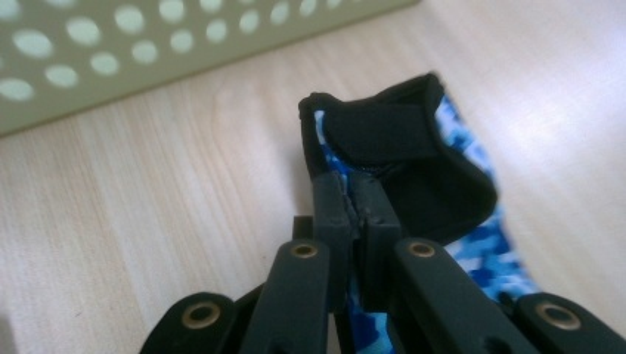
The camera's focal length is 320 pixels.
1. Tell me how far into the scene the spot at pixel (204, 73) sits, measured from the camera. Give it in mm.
155 millimetres.
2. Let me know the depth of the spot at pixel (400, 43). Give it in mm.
181 millimetres.
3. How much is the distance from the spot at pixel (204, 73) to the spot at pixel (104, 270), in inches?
3.8 inches.
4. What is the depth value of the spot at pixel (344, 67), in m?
0.168 metres.
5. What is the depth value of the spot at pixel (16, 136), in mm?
131 millimetres.
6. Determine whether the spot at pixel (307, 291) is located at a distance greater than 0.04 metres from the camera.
Yep.
